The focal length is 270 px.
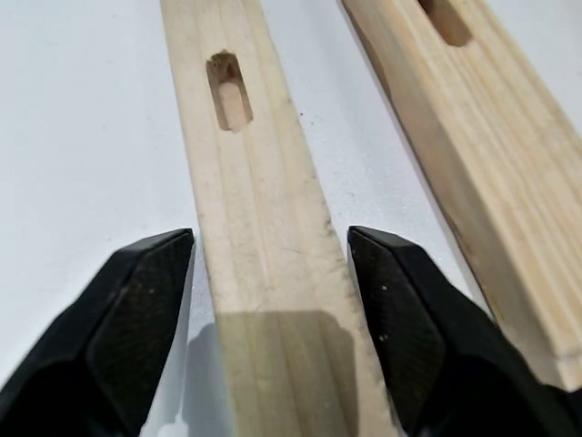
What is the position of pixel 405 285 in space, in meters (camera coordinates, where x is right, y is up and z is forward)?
(0.027, -0.013, 0.063)

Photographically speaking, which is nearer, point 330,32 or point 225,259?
point 225,259

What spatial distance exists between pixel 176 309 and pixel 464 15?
0.150 metres

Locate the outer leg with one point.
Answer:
(263, 228)

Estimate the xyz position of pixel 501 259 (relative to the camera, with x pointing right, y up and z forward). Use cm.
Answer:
(6.3, -0.9, 8.1)

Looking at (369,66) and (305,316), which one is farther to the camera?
(369,66)

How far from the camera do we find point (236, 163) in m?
0.092

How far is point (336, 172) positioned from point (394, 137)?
2.9cm

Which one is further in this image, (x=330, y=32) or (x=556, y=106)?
(x=330, y=32)

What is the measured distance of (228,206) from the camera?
0.089 meters

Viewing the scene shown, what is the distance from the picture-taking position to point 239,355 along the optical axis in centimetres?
7.3

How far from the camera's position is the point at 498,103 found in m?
0.093

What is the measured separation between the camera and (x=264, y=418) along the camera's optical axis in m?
0.068

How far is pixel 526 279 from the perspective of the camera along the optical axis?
0.248 ft

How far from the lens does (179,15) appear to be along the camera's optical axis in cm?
11.1

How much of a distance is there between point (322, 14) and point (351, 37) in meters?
0.021

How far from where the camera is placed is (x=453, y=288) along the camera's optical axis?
61 millimetres

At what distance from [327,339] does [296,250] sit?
1.01 inches
